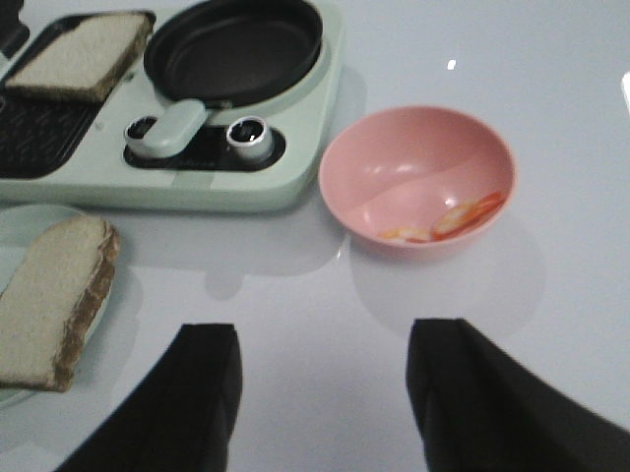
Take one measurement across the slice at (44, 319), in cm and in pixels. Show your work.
Physical span ≈ 13.0 cm
Opposite edges: (17, 386), (86, 216)
Span in pixels = √((86 - 17)² + (386 - 216)²) = 183 px
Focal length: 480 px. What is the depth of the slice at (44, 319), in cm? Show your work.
Depth = focal length × physical span / span in pixels = 480 × 13.0 / 183 = 34.1 cm
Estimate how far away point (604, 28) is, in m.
0.482
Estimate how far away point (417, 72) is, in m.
0.483
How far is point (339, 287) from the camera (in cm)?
35.8
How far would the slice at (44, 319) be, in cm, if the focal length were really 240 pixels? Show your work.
Depth = focal length × physical span / span in pixels = 240 × 13.0 / 183 = 17.0 cm
